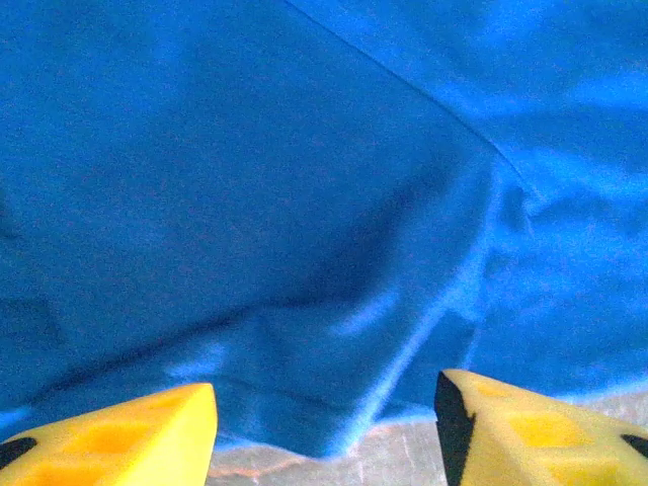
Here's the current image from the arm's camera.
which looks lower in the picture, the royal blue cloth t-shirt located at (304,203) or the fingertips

The fingertips are lower in the picture.

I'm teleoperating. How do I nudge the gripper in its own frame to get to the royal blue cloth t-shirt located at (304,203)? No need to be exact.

Left 1 centimetre; up 3 centimetres; forward 6 centimetres.

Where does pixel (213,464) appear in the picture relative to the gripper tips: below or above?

In the picture, pixel (213,464) is below the gripper tips.

